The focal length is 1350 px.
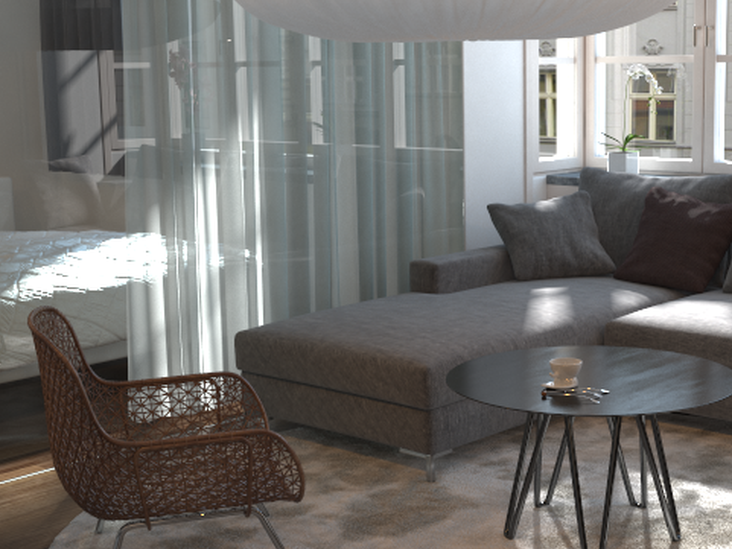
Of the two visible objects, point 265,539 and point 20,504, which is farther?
point 20,504

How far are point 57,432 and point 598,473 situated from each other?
69.4 inches

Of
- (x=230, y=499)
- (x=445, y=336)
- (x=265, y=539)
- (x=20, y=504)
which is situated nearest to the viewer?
(x=230, y=499)

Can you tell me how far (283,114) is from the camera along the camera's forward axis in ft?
17.6

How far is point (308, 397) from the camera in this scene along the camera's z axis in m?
4.79

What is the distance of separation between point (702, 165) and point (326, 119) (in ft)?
6.45

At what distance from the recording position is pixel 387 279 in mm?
5870

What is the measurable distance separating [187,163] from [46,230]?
64 centimetres

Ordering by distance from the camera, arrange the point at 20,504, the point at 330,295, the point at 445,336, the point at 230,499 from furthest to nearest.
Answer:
the point at 330,295, the point at 445,336, the point at 20,504, the point at 230,499

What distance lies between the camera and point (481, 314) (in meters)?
5.02

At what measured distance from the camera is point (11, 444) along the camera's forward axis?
4.62 metres

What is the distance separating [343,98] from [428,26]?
1798 millimetres

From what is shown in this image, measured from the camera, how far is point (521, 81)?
6.41 metres

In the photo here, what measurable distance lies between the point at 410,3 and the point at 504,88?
271 centimetres

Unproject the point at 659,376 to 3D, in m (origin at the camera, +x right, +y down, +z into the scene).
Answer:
(0.85, 0.29, 3.84)

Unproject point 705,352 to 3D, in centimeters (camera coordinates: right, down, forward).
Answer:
(121, 28, 473)

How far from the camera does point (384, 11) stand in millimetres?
3718

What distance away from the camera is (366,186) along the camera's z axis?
18.8ft

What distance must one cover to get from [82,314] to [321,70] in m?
1.44

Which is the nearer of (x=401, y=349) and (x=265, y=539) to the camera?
(x=265, y=539)

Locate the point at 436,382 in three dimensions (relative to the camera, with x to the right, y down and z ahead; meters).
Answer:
(0.23, 0.35, 4.39)

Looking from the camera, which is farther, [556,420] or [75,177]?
[556,420]

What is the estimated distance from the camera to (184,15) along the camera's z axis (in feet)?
16.3
